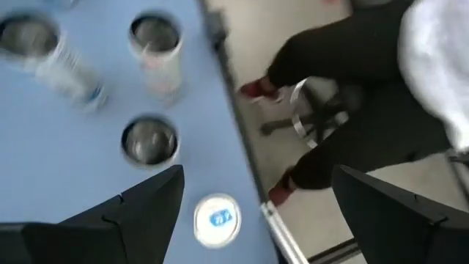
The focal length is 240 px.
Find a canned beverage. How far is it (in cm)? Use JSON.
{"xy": [33, 45], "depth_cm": 23.0}
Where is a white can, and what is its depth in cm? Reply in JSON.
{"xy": [155, 28], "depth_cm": 26.8}
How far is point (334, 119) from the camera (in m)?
1.203
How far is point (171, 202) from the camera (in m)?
0.090
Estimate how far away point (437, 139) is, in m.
0.507
